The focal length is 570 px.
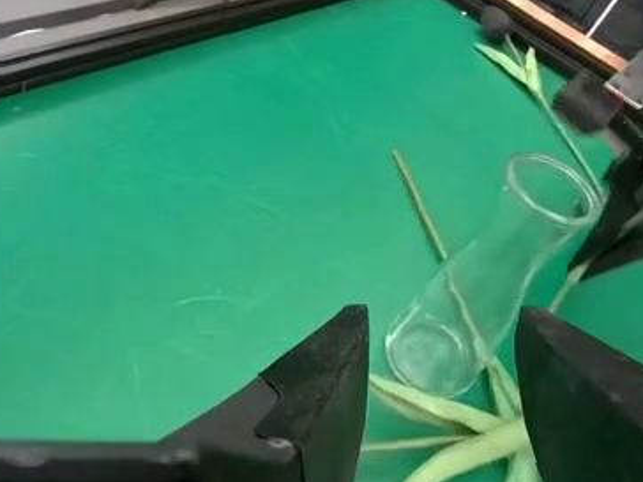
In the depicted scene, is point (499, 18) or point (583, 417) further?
point (499, 18)

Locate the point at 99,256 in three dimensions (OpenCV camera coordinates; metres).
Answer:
(-0.123, 0.009, 0.332)

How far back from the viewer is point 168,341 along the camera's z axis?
307mm

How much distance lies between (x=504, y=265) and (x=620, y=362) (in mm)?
187

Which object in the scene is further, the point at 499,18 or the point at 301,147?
the point at 499,18

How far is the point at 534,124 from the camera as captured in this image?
566mm

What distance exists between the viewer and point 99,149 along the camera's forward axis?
38.8 centimetres

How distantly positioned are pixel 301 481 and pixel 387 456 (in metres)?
0.247

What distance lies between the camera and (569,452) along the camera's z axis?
0.237ft

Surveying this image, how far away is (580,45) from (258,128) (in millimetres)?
499

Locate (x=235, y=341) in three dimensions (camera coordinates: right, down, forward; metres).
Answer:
(-0.046, 0.055, 0.318)

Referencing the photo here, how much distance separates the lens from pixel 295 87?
49.9cm

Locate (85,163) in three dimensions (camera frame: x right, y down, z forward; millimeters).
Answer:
(-149, -49, 377)

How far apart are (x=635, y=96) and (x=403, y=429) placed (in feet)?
1.782

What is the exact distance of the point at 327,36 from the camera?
0.572 metres

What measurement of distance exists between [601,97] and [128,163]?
11.67 inches

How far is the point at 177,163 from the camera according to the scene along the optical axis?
15.69 inches

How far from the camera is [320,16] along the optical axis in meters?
0.595

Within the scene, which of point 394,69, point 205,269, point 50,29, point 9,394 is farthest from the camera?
point 50,29

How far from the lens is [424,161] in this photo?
475 mm

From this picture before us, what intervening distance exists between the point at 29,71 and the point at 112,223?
13.8 cm

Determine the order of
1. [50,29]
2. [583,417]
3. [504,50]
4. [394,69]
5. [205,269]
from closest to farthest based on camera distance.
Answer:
[583,417] < [205,269] < [394,69] < [504,50] < [50,29]

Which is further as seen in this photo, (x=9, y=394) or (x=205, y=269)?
(x=205, y=269)
